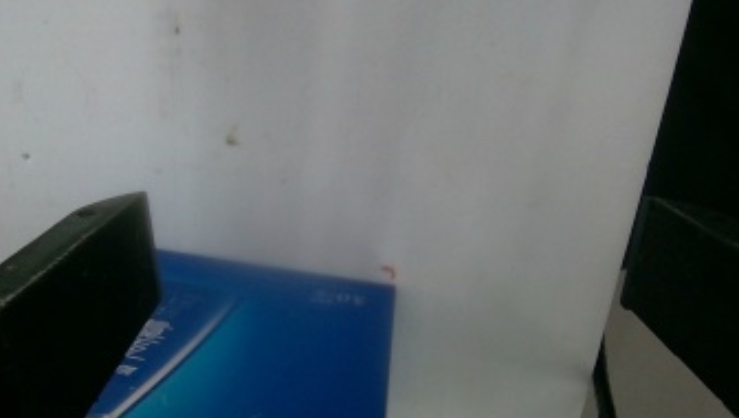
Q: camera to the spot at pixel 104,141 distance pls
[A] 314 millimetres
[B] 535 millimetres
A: A
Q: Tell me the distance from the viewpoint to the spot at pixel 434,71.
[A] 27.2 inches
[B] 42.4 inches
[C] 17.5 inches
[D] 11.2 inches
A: D
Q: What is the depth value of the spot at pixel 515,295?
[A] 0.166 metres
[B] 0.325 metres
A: B
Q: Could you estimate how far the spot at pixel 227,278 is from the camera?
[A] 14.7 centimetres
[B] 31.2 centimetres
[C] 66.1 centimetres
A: B
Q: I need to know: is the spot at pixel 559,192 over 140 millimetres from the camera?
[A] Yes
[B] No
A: A
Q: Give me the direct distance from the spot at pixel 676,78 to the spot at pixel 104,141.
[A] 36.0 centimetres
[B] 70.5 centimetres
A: A
